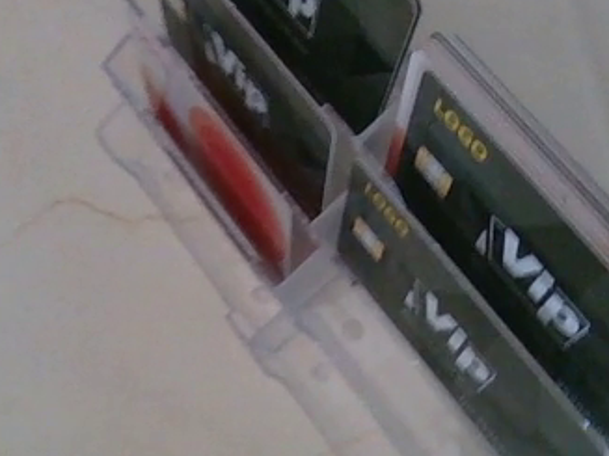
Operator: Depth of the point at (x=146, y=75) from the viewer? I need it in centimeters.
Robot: 25.1 cm.
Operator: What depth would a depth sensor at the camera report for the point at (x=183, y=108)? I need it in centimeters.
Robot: 23.5 cm.
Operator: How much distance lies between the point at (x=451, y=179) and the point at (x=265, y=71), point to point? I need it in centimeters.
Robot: 6.0 cm.
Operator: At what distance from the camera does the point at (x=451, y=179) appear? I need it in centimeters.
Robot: 15.7 cm.
